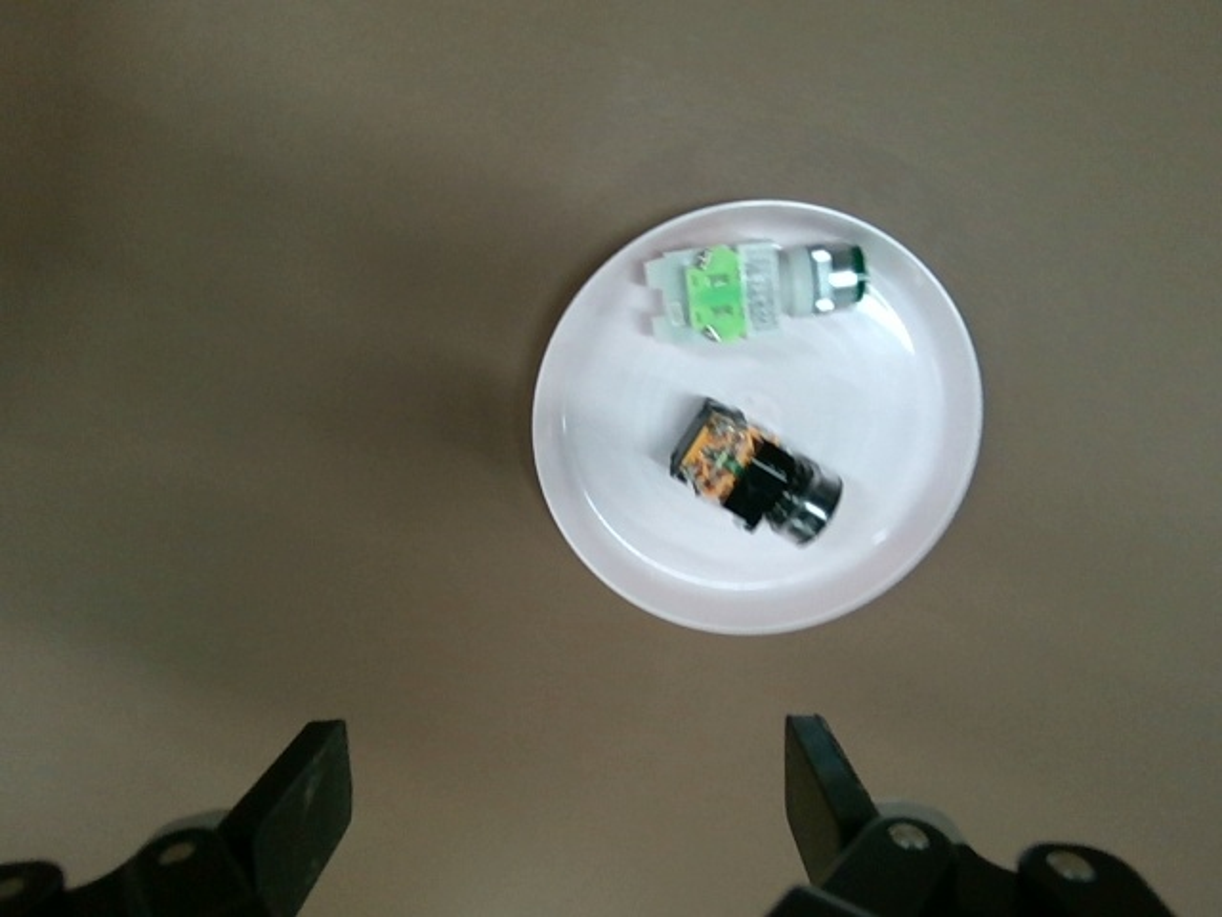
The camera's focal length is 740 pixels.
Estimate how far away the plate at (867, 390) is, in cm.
30.6
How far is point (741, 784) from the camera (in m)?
0.377
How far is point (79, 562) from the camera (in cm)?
35.1
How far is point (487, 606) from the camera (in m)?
0.351
